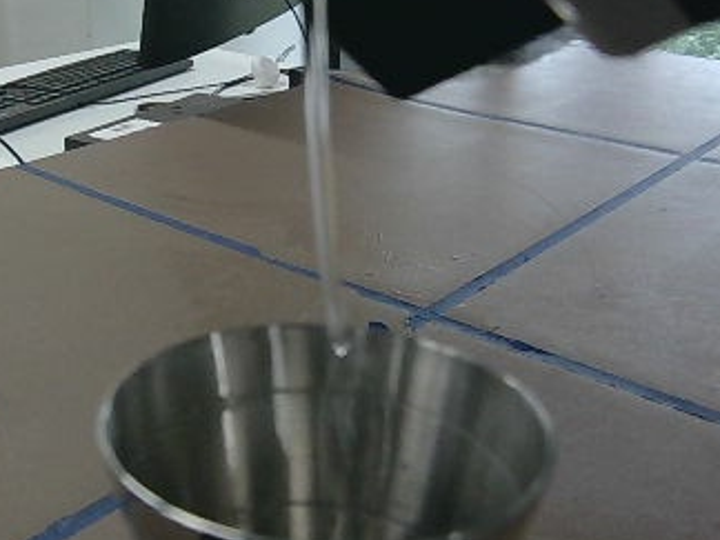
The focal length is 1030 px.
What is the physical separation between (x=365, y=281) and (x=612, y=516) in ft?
0.79

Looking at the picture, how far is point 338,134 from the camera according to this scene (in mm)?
940

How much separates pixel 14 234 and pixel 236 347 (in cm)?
50.1

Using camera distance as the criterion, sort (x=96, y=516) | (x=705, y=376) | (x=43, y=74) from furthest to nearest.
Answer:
1. (x=43, y=74)
2. (x=705, y=376)
3. (x=96, y=516)

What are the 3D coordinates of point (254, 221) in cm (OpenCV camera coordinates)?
(-7.5, -3.5, 73.3)

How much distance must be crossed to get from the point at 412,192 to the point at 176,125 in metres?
0.27

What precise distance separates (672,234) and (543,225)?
0.277 ft

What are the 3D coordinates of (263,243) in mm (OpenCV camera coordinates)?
(-65, -18, 695)

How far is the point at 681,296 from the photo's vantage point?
2.126 ft

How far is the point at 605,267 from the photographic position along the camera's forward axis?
26.84 inches

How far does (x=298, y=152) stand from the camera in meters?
0.89

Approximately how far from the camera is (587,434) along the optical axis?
50.1 cm

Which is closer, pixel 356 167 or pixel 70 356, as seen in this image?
pixel 70 356

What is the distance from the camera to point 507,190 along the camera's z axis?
815mm

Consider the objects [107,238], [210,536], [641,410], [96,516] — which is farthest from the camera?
[107,238]

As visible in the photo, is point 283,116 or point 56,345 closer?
point 56,345

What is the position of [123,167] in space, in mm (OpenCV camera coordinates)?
(-194, -84, 830)

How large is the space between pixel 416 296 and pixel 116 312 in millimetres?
178

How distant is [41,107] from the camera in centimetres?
130.3

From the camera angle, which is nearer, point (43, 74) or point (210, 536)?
point (210, 536)

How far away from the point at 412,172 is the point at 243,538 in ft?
2.25

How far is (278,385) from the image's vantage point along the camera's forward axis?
23.5 centimetres

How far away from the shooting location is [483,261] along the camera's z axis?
2.244 feet
